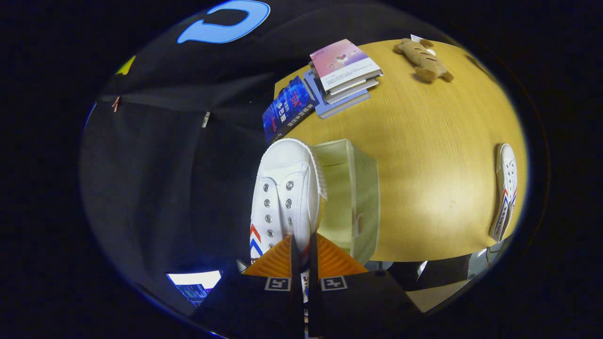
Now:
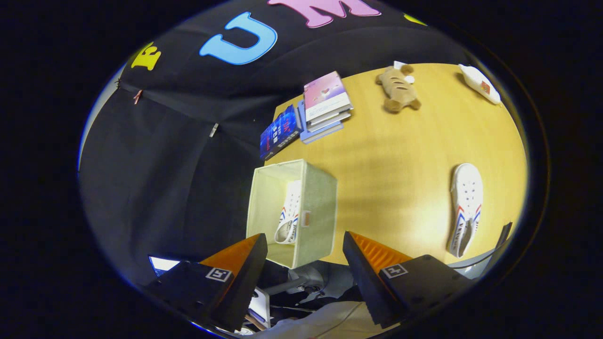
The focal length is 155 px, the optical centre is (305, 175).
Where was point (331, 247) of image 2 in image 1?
[376, 244]
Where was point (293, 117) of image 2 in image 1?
[303, 89]
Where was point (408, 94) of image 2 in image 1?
[439, 66]
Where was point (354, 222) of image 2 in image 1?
[401, 212]
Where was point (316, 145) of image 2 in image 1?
[338, 119]
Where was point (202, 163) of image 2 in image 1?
[199, 158]
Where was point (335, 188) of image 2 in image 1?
[375, 170]
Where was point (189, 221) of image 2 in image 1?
[196, 226]
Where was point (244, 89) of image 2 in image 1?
[235, 69]
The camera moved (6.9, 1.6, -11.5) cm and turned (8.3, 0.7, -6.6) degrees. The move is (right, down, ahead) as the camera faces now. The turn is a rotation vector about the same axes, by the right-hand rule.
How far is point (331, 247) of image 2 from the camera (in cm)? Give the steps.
Match in image 1: (376, 244)
Lens distortion: too large to triangulate
Depth by eye ≈ 40.1 cm
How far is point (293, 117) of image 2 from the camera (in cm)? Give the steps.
Match in image 1: (303, 89)
Lens distortion: too large to triangulate
Depth by eye ≈ 57.3 cm
